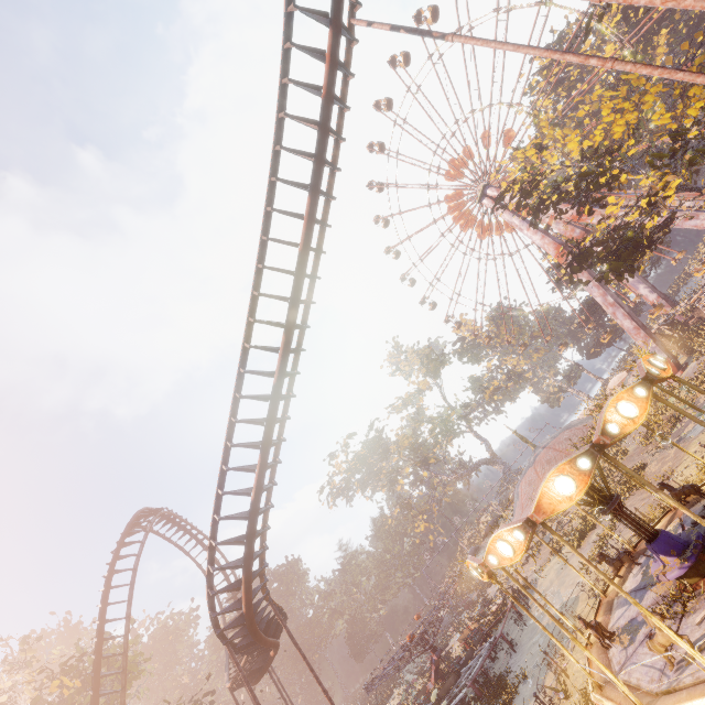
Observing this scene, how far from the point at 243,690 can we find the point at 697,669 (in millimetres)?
98613

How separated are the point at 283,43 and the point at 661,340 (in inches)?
1705

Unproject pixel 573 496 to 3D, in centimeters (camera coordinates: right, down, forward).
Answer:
(439, 286, 700)

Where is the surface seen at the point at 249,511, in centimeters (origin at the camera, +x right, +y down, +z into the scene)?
(-377, 582, 1290)

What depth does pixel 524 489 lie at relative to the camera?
9.70 metres

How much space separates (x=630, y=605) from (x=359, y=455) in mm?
44009

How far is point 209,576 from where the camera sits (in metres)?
13.0

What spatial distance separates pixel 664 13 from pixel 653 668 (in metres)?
68.8

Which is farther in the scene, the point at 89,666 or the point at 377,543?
the point at 377,543

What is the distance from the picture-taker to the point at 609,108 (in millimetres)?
21078

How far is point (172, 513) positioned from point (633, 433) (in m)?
40.8

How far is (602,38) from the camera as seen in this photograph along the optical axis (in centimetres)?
5269

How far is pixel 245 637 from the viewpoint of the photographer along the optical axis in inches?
581

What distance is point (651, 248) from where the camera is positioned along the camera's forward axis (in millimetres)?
24328

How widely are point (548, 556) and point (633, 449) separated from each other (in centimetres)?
1086

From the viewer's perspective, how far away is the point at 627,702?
743 centimetres

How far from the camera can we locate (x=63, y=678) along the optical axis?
23.3 meters

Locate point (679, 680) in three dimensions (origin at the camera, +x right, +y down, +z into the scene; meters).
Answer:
(6.32, 6.34, 6.82)

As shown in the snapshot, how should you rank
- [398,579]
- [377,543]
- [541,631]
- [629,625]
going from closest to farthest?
1. [629,625]
2. [541,631]
3. [398,579]
4. [377,543]

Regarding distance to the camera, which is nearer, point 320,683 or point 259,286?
point 259,286

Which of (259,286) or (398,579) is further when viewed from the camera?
(398,579)

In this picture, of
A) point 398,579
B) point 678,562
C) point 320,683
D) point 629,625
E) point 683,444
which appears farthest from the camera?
point 398,579

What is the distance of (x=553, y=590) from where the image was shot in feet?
69.1
